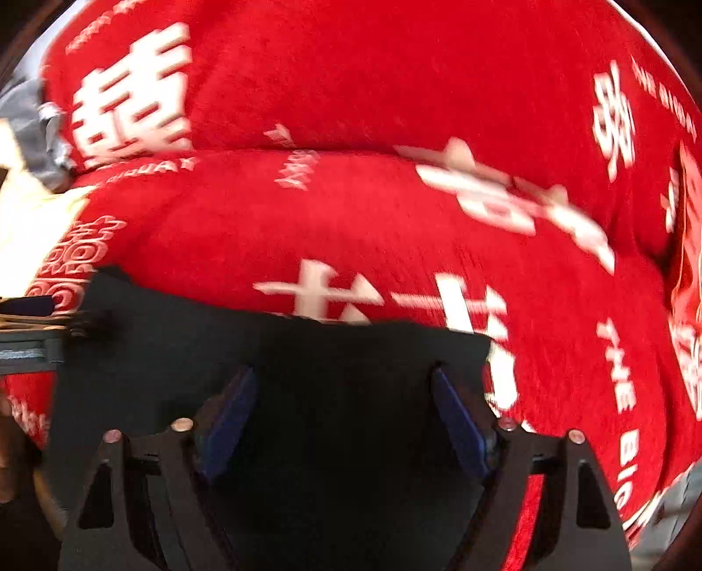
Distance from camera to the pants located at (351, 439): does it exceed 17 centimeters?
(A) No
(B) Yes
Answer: A
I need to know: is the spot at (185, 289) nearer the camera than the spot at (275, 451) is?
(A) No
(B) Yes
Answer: A
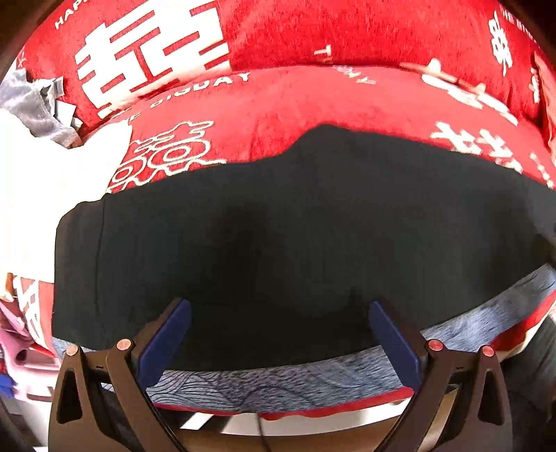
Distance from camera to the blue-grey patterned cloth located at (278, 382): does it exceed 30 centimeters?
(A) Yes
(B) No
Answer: B
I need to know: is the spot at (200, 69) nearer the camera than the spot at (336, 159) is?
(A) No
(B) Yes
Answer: A
